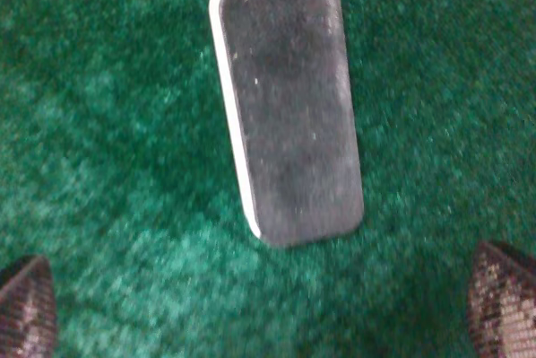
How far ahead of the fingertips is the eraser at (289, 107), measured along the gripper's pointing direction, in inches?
5

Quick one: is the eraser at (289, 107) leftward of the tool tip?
Nope.

